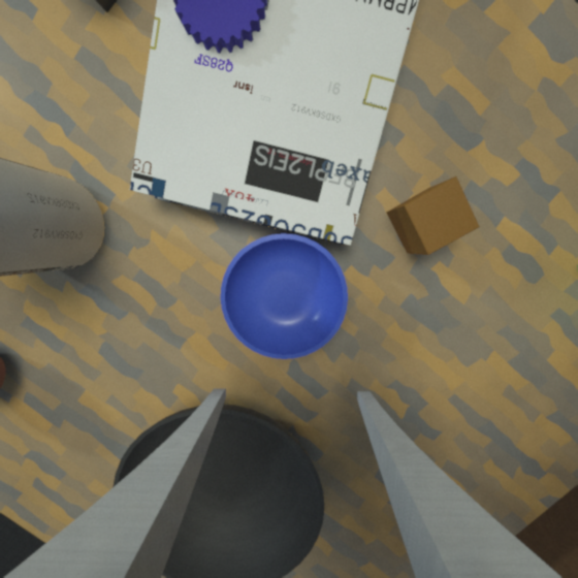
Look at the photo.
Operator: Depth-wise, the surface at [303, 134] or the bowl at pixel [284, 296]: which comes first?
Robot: surface at [303, 134]
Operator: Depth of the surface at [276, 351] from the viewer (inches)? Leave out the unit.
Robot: 7.5
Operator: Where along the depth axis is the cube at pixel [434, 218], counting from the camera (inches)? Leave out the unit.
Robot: 6.5
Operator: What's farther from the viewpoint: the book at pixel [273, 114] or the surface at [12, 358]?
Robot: surface at [12, 358]
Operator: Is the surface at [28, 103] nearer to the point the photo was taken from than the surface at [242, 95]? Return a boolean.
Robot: false
